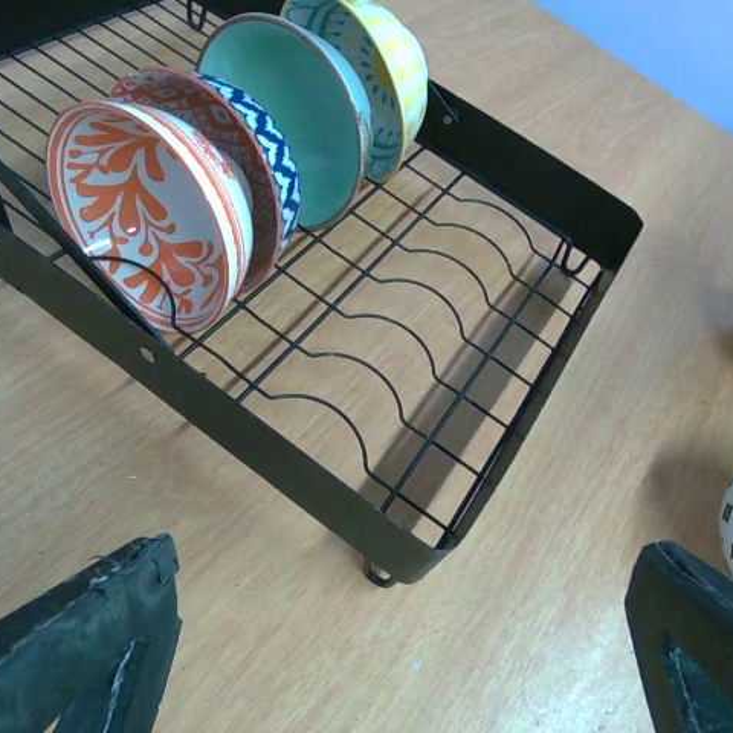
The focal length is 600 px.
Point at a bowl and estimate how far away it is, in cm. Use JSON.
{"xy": [148, 197], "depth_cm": 32.2}
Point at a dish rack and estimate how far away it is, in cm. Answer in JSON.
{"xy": [382, 377], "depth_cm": 34.8}
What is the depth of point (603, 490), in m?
0.355
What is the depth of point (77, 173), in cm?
30.0
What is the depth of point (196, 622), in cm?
26.0
